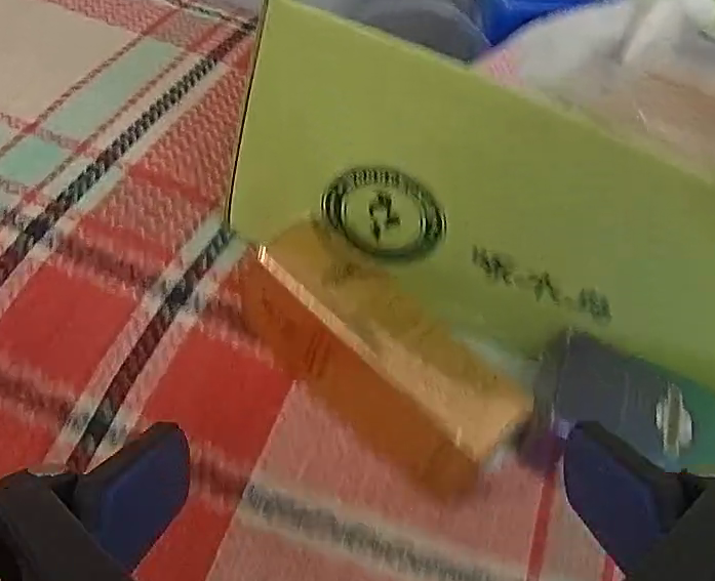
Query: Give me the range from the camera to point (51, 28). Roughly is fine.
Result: About 29 cm.
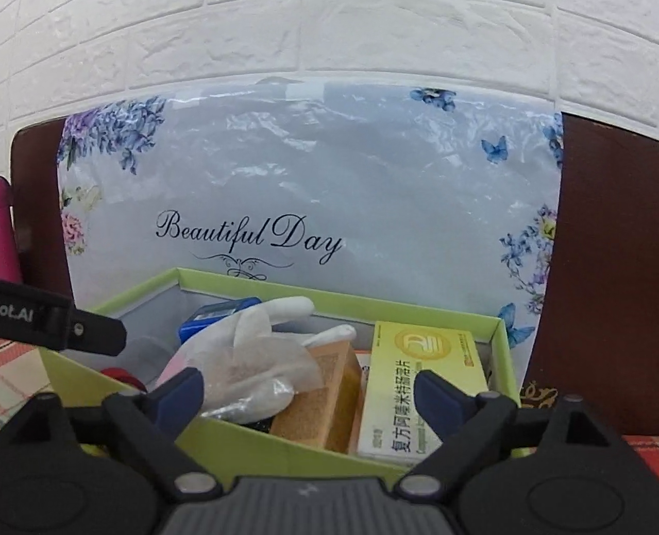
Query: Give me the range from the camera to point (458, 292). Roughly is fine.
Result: About 26 cm.
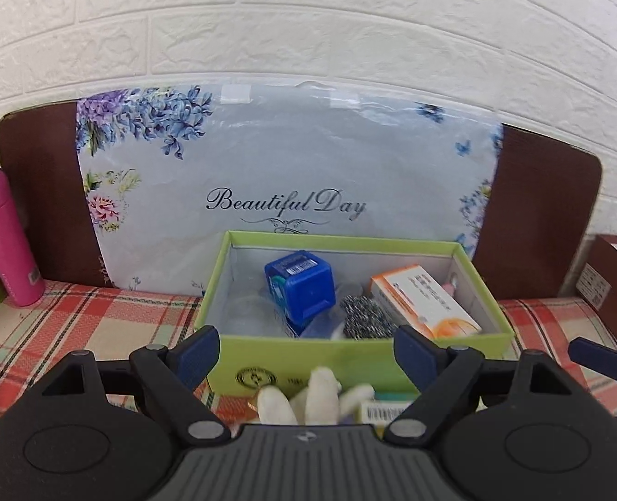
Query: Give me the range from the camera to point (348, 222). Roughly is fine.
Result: About 38 cm.
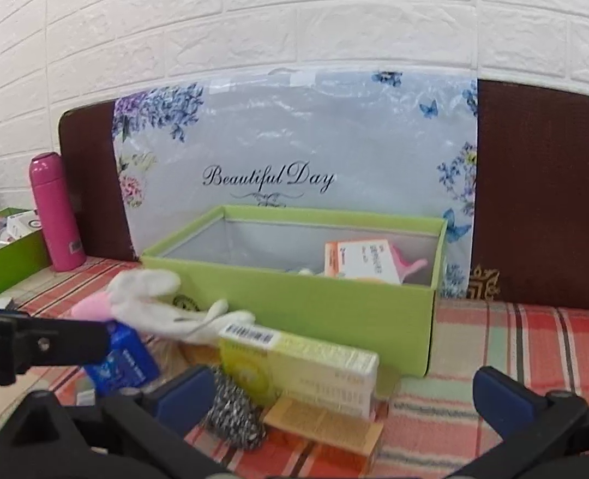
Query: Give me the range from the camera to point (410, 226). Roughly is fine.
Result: About 42 cm.
